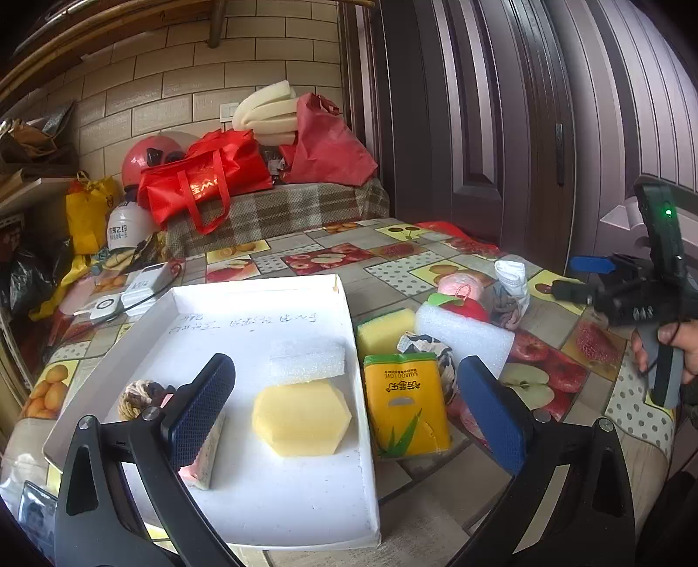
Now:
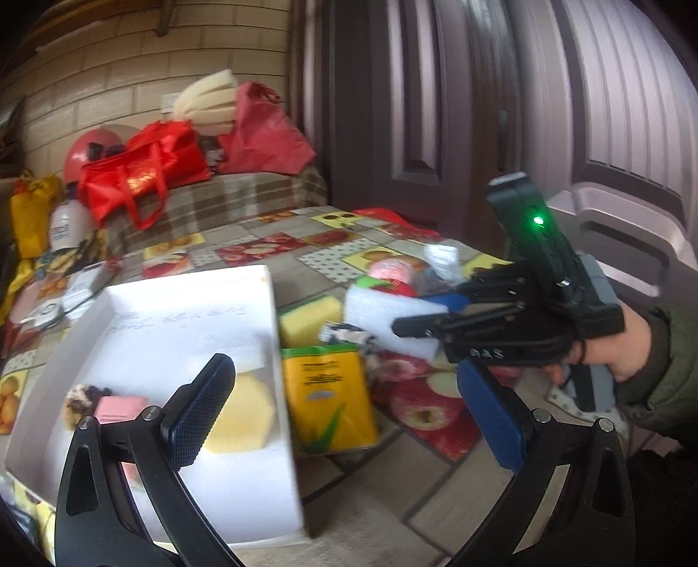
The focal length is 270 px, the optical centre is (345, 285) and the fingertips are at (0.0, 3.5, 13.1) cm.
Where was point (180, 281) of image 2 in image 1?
[248, 287]
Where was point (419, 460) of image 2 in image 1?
[485, 469]
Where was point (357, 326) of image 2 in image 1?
[434, 338]
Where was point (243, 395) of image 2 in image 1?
[319, 400]
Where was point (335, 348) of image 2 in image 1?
[415, 357]
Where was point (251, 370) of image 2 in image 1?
[329, 378]
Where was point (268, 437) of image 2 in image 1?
[342, 443]
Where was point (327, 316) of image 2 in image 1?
[405, 327]
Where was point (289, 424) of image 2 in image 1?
[368, 429]
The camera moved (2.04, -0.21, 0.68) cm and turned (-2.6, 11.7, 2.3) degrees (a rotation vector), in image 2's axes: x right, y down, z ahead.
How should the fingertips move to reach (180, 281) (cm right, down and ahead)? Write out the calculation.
Same point in image 1: (248, 287)
Lens distortion: too large to triangulate
Depth by eye ≈ 29.4 cm
Right of the camera ≈ -20.7 cm
Down from the camera ≈ -0.5 cm
From the fingertips = (right, down, depth) - fingertips = (-20.7, -0.5, 29.4) - (0.0, 3.5, 13.1) = (-20.7, -4.0, 16.3) cm
Would the fingertips close on that exact spot? no
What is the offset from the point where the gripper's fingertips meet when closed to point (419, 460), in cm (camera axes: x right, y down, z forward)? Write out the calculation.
Same point in image 1: (485, 469)
Lens distortion: too large to triangulate
Depth by eye ≈ 14.7 cm
Right of the camera ≈ 4.9 cm
Down from the camera ≈ 11.6 cm
From the fingertips = (right, down, depth) - fingertips = (4.9, 11.6, 14.7) - (0.0, 3.5, 13.1) = (4.9, 8.1, 1.6) cm
Would the fingertips close on that exact spot? no
